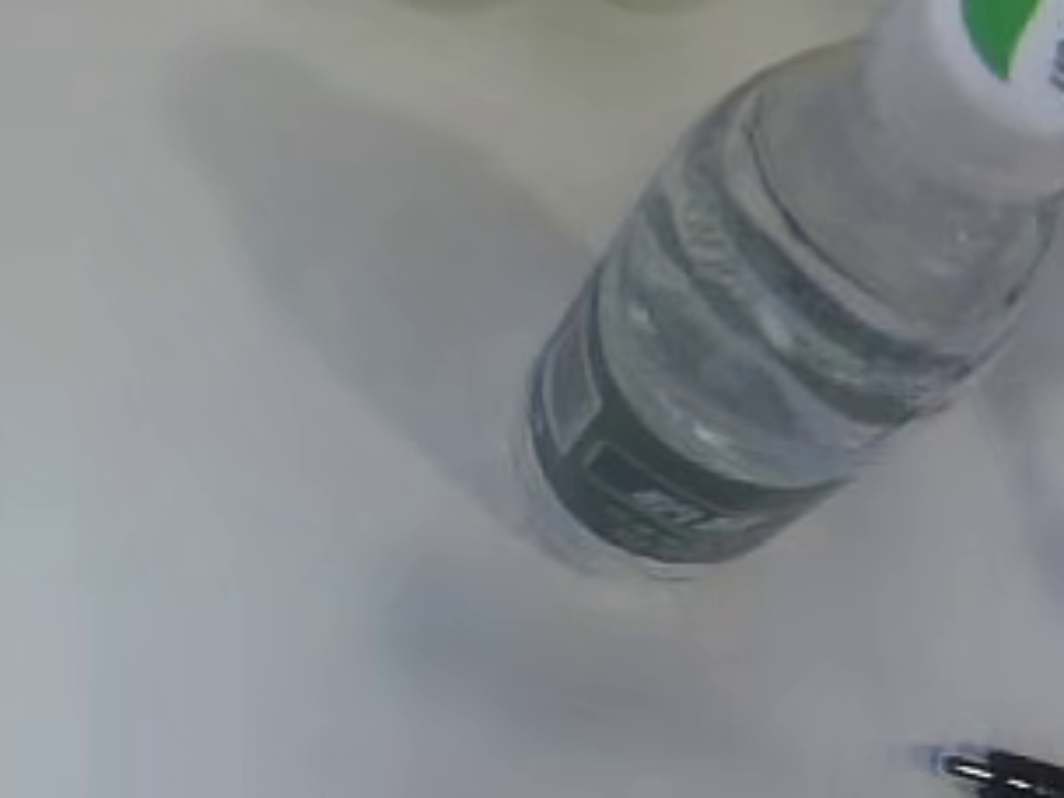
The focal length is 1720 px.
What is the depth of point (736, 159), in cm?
24.6
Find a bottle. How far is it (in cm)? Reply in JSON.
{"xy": [831, 257], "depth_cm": 23.7}
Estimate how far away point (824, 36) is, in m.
0.404
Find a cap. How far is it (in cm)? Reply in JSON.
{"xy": [1034, 47], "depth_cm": 20.0}
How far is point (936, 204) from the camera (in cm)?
21.9
